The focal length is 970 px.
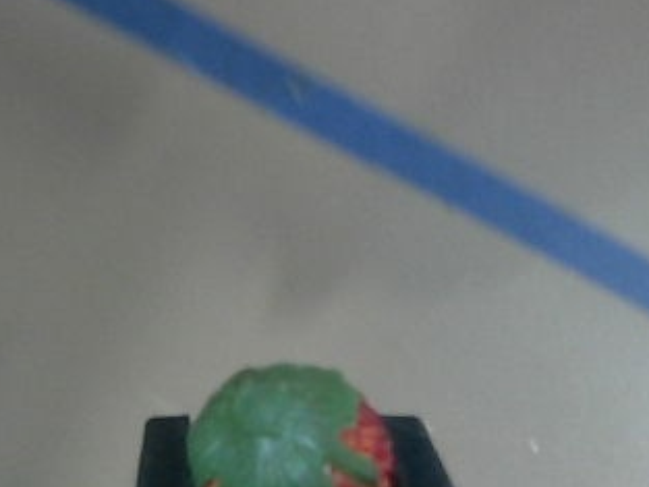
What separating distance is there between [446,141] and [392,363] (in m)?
0.049

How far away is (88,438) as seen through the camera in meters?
0.202

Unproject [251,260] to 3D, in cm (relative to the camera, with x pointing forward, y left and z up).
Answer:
(18.9, 1.4, -0.3)

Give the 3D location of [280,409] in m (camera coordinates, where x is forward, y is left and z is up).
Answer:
(0.137, 0.006, -0.023)

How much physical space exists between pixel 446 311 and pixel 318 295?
2.7cm

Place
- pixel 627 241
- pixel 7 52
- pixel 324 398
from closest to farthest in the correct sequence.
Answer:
1. pixel 324 398
2. pixel 7 52
3. pixel 627 241

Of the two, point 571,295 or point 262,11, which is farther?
point 571,295

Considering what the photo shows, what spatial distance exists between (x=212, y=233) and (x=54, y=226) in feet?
0.098

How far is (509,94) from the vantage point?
180 millimetres

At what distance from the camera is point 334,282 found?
19.3 centimetres

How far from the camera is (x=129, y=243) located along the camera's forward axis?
18.3 cm

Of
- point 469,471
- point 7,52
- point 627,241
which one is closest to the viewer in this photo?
point 7,52

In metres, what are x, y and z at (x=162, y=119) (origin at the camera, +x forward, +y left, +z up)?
(0.173, 0.029, 0.022)

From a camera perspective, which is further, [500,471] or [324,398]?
[500,471]

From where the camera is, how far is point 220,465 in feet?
0.442

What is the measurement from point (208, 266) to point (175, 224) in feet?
0.036

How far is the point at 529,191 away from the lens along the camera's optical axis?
7.49 inches

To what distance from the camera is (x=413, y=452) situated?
143 millimetres

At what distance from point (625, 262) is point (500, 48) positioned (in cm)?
5.4

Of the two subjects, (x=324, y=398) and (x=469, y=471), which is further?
(x=469, y=471)

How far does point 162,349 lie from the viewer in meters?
0.195

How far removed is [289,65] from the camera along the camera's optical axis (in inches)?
6.76

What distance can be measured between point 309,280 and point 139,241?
0.034 meters
